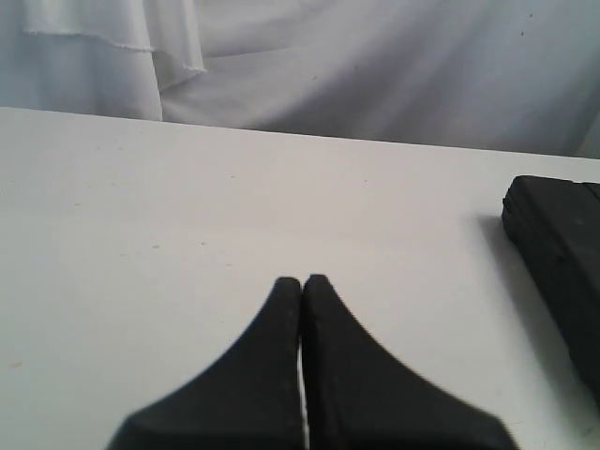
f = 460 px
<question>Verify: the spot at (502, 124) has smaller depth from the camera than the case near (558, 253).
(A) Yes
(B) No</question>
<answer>B</answer>
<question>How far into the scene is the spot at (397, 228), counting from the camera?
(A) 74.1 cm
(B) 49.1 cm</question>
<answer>B</answer>
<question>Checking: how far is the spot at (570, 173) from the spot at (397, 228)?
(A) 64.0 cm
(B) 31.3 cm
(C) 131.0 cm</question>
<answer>B</answer>
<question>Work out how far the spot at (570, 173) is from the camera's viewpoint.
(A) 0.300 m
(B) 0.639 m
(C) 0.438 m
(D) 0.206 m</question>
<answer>B</answer>
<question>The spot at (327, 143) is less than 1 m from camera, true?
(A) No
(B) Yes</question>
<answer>B</answer>
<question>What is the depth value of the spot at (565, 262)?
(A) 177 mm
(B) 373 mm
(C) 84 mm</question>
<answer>B</answer>
